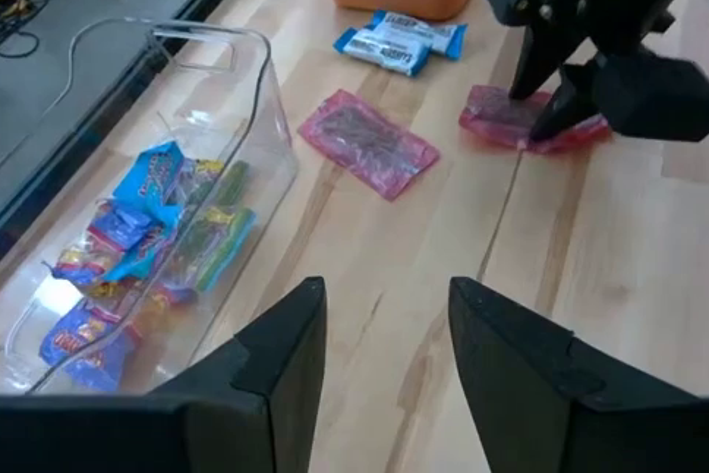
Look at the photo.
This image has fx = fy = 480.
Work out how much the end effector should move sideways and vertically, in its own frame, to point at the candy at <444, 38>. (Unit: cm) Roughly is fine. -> right: 7, then up: 6
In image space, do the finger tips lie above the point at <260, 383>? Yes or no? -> Yes.
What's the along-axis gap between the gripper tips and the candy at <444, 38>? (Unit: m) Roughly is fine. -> 0.34
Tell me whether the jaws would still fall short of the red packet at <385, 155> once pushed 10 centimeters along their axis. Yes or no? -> Yes.
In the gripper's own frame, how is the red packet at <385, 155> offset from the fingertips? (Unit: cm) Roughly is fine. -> right: 2, then down: 3, then forward: 26
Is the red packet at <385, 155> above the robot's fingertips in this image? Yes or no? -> Yes.
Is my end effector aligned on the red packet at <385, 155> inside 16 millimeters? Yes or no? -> No.
